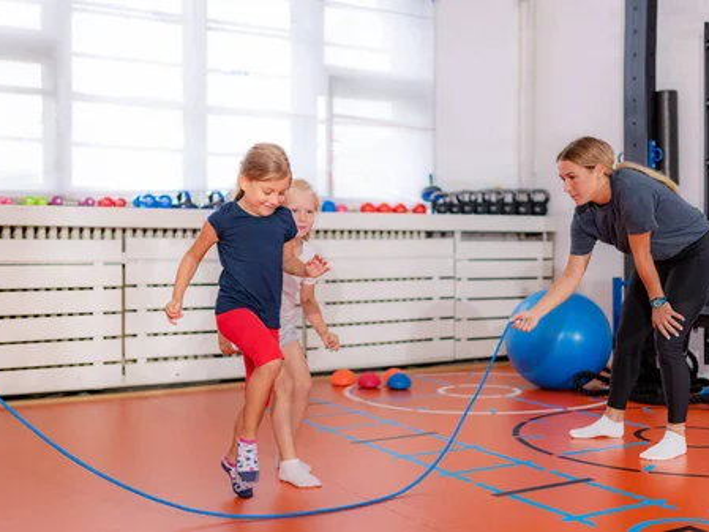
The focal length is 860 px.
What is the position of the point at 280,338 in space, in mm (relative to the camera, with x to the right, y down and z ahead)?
(-255, 250, 2962)

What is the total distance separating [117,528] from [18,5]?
143 inches

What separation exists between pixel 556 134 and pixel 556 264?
0.92 meters

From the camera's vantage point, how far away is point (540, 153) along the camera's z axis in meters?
6.17

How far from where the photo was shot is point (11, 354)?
14.4ft

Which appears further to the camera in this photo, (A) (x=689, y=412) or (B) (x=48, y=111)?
(B) (x=48, y=111)

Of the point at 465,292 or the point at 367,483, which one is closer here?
the point at 367,483

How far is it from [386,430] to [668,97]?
266 centimetres

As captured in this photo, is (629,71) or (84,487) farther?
(629,71)

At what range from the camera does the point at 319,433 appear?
3549mm

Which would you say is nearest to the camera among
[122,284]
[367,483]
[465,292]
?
[367,483]

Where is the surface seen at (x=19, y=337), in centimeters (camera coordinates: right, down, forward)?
(-170, 36, 440)

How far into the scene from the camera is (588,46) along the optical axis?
19.0 ft

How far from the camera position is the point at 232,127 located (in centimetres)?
553

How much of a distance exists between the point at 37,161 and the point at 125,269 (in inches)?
35.5

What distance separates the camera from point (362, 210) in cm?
543

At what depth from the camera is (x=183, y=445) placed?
11.1 ft

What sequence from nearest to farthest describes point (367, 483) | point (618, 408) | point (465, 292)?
point (367, 483), point (618, 408), point (465, 292)

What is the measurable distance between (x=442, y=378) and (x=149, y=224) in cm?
194

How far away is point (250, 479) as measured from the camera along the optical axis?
2.54 m

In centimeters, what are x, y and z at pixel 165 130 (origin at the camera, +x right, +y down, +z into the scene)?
(-117, -84, 534)

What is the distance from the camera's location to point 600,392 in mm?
4368

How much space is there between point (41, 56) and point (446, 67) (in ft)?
9.15
